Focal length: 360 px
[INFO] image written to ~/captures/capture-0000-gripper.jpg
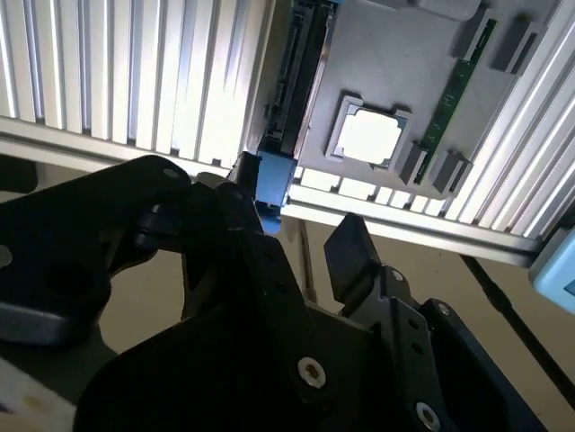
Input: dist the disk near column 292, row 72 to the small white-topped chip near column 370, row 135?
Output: 16.6 centimetres
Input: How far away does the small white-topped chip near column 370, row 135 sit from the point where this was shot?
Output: 31.1 centimetres
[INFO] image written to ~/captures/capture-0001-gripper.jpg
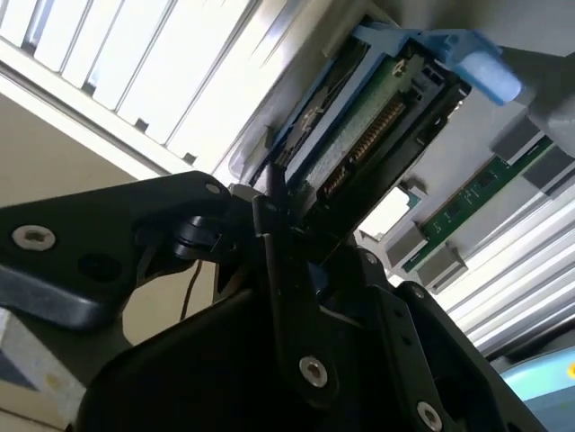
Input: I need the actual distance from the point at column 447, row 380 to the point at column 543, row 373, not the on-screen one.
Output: 33.4 centimetres
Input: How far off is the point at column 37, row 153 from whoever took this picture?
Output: 27.8 centimetres
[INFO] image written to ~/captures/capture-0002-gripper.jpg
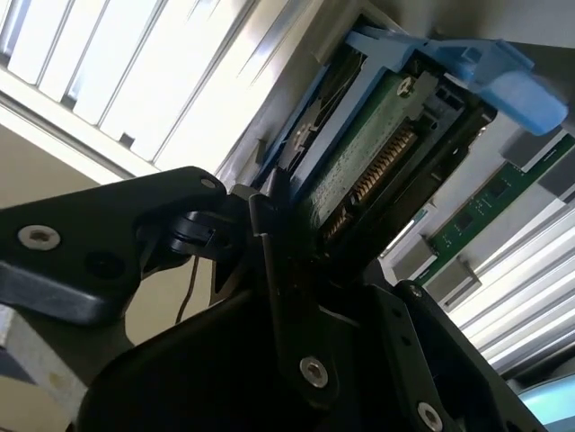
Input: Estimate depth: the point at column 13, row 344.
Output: 6.3 centimetres
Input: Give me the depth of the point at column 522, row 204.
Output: 24.9 centimetres
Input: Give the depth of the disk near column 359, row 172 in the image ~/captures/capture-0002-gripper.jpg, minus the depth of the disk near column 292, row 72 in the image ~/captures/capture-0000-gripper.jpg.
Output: -5.2 centimetres
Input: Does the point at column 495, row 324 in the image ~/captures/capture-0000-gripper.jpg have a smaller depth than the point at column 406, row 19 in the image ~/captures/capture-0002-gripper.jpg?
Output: No
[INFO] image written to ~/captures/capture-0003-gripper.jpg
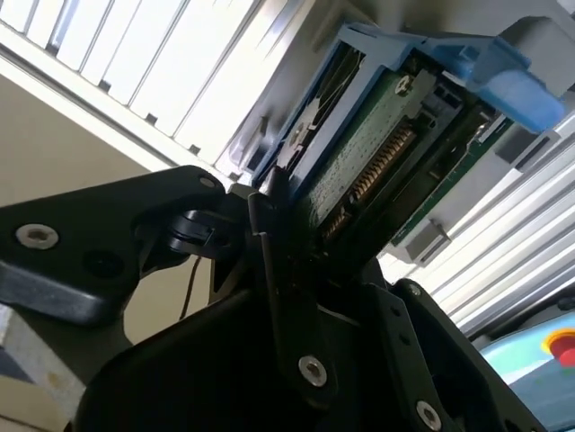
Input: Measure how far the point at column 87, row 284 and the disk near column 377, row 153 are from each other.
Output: 7.9 centimetres
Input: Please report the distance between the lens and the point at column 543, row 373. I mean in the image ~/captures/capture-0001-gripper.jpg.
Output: 33.3 centimetres
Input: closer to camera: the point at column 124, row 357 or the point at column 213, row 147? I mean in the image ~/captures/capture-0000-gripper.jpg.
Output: The point at column 124, row 357
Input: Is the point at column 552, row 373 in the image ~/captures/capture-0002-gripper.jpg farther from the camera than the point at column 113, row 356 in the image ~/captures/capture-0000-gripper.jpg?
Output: Yes
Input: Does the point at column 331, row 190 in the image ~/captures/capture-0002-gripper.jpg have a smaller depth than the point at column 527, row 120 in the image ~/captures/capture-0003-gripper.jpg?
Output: No
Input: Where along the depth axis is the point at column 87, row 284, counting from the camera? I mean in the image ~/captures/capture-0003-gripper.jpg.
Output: 6.5 centimetres
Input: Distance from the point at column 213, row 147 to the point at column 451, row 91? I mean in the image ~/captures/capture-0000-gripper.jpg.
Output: 21.5 centimetres
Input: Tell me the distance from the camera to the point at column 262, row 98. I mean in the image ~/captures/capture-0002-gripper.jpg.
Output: 22.4 centimetres
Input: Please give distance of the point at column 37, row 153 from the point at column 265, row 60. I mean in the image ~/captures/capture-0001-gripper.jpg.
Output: 19.6 centimetres
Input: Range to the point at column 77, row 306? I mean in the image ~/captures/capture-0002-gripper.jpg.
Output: 6.4 centimetres
